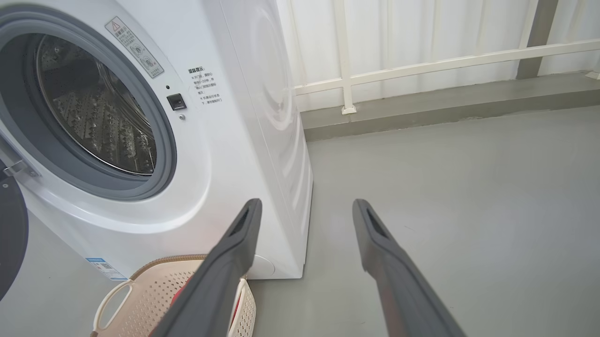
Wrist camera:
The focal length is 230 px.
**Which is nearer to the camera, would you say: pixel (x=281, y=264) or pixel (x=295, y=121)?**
Pixel (x=281, y=264)

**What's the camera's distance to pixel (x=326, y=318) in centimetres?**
Around 41.9 centimetres

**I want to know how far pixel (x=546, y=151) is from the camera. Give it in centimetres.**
Around 61.8 centimetres

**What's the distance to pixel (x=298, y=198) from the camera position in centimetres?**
Around 51.3 centimetres

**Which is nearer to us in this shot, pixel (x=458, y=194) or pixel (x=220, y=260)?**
Pixel (x=220, y=260)

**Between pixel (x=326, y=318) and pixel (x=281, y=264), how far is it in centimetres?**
Around 12.6 centimetres

